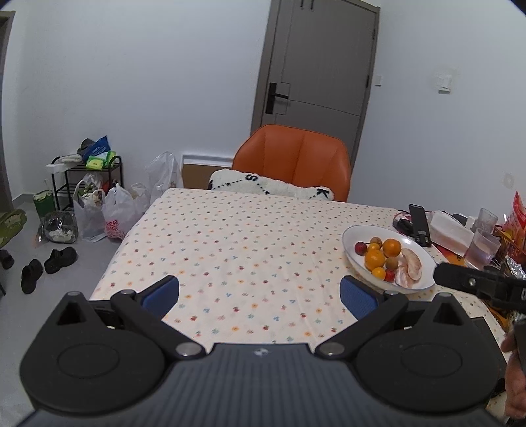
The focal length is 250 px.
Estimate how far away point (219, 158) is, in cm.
179.1
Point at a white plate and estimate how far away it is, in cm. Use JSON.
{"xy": [350, 235], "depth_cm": 46.0}
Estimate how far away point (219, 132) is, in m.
1.715
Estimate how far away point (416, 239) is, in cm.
52.7
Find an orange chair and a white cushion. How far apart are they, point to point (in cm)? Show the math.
Orange chair: pixel (296, 158), depth ≈ 98.4 cm
White cushion: pixel (270, 187), depth ≈ 90.9 cm
Difference across the image ≈ 17.6 cm
Depth difference = 98.4 − 90.9 = 7.5 cm
Distance = √(difference across the image² + depth difference²) = √(17.6² + 7.5²) = 19.1 cm
